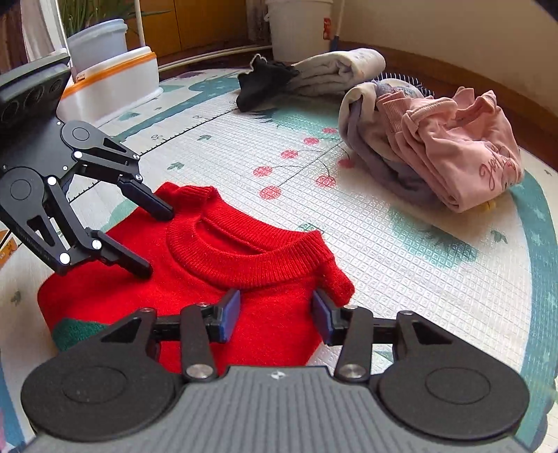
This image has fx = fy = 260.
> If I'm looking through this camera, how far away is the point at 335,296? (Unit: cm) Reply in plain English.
The camera sees the point at 335,296 at a depth of 14.6 centimetres.
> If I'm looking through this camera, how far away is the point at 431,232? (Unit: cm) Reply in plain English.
The camera sees the point at 431,232 at a depth of 22.6 centimetres.
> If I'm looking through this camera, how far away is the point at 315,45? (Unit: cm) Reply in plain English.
The camera sees the point at 315,45 at a depth of 95.6 centimetres.
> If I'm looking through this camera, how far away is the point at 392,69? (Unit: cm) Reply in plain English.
The camera sees the point at 392,69 at a depth of 93.3 centimetres.
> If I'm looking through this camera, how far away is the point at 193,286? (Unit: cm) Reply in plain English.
The camera sees the point at 193,286 at a depth of 16.9 centimetres.
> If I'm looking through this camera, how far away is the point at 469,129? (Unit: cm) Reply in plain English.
The camera sees the point at 469,129 at a depth of 25.1 centimetres.
